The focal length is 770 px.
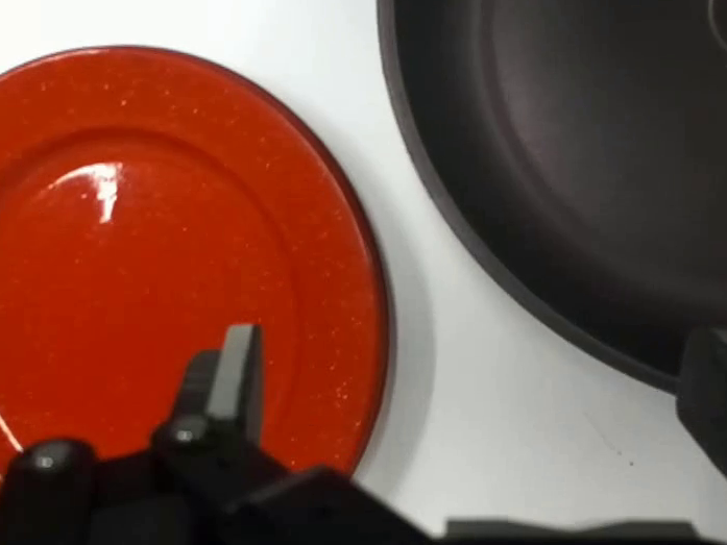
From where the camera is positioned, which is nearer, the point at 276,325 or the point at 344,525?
the point at 344,525

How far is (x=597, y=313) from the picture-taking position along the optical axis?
296mm

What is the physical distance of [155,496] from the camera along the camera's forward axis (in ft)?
0.363

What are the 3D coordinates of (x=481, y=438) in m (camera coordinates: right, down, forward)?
(0.052, 0.073, 0.343)

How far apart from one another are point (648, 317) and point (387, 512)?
240 mm

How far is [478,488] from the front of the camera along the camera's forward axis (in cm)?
34.4

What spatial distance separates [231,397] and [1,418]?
0.300 m

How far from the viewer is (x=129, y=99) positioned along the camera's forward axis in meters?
0.344

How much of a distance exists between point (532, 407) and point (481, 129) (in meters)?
0.122

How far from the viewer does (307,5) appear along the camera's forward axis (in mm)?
353

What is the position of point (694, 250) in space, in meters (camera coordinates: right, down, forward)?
(0.135, -0.009, 0.320)

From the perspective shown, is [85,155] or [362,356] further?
[85,155]

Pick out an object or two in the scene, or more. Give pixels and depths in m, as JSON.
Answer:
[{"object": "large black pan", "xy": [596, 152], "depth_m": 0.326}, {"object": "wide red plate", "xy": [116, 267], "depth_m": 0.363}]

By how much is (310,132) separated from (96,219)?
0.118 m

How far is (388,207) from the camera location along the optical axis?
0.347 meters

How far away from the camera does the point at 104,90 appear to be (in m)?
0.344

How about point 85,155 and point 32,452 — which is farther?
point 85,155

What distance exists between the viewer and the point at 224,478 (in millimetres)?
105
